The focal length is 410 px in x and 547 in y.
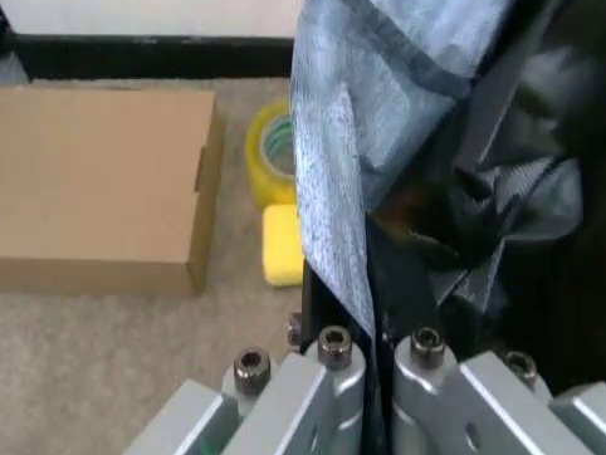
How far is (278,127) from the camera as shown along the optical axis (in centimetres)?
50.9

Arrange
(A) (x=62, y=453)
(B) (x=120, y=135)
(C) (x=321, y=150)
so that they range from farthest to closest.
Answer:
(B) (x=120, y=135) → (A) (x=62, y=453) → (C) (x=321, y=150)

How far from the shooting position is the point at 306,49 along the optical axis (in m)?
0.122

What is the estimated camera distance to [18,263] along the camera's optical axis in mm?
414

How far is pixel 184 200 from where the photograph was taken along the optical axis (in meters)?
0.434

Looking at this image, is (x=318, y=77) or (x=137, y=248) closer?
(x=318, y=77)

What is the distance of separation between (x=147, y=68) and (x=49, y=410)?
35.7 centimetres

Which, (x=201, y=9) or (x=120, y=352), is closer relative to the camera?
(x=120, y=352)

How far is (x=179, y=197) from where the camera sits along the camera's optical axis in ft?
1.427

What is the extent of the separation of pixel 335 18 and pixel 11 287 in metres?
0.457

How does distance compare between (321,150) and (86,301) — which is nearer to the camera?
(321,150)

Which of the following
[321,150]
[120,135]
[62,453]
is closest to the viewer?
[321,150]

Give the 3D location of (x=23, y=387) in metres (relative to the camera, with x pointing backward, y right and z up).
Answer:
(-0.406, -0.272, -0.117)

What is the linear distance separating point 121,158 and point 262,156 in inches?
6.06

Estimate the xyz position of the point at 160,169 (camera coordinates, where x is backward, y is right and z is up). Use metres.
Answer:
(-0.451, -0.154, 0.047)

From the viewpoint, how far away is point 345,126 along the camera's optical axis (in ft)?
0.395

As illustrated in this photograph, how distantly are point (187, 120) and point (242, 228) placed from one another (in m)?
0.113

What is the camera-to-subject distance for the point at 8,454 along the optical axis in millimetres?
380

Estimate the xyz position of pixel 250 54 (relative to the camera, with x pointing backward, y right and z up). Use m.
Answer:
(-0.571, -0.071, 0.179)

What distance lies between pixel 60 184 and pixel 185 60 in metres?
0.216

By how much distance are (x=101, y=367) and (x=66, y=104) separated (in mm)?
240

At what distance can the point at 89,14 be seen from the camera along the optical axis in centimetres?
55.1

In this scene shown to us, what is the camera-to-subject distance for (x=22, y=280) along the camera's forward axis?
17.05 inches
